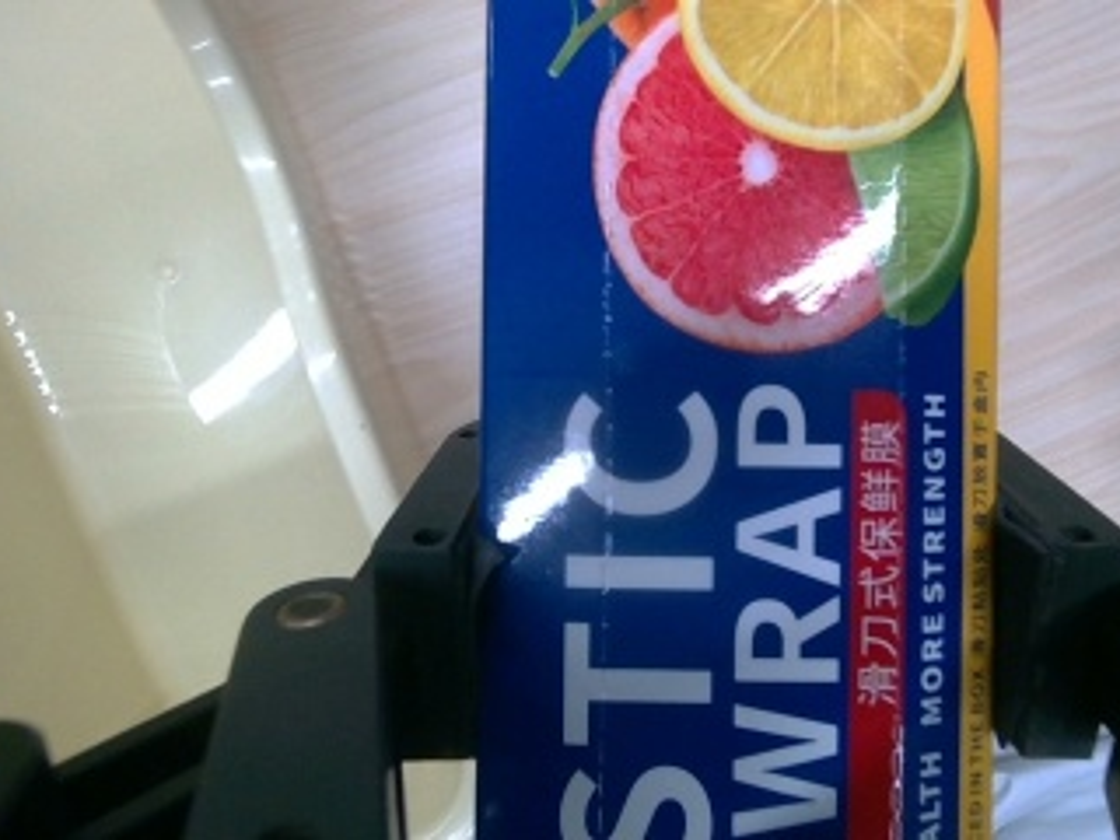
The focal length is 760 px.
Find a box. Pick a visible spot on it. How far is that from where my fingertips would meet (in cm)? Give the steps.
Where the fingertips would meet: pixel (705, 470), depth ≈ 11.4 cm
Box: pixel (740, 334), depth ≈ 7.9 cm
Ahead = object depth - fingertip depth = 7.9 - 11.4 = -3.5 cm
Right of the fingertips ≈ 0.1 cm
Down from the fingertips ≈ -1.6 cm
Straight-line distance = √(ahead² + right² + down²) = √((-3.5)² + 0.1² + (-1.6)²) = 3.8 cm
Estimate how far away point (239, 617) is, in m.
0.327
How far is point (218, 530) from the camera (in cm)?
32.3
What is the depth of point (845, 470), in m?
0.079
